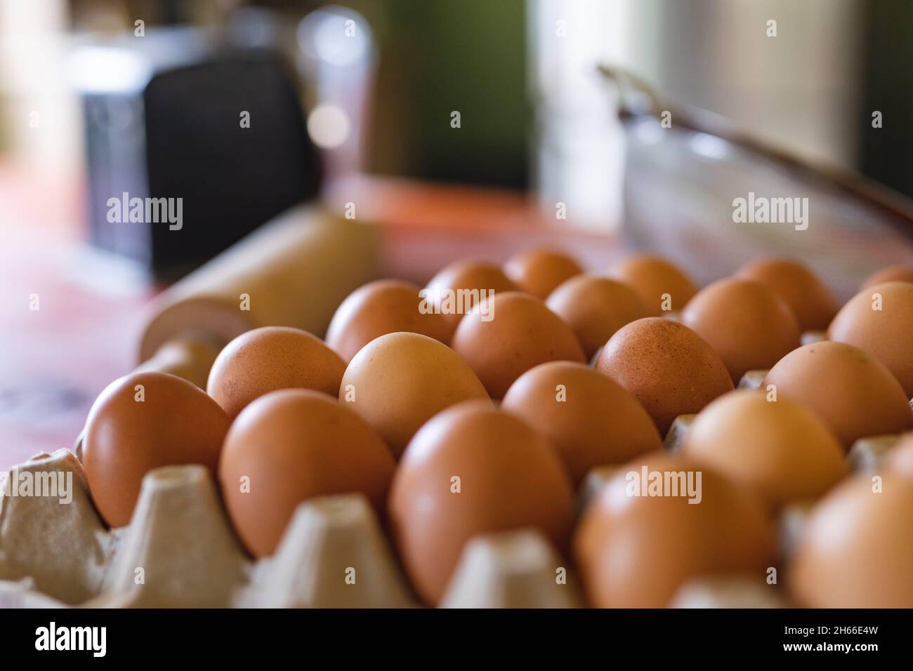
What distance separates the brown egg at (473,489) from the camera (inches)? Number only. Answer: 13.0
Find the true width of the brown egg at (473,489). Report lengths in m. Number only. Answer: 0.044
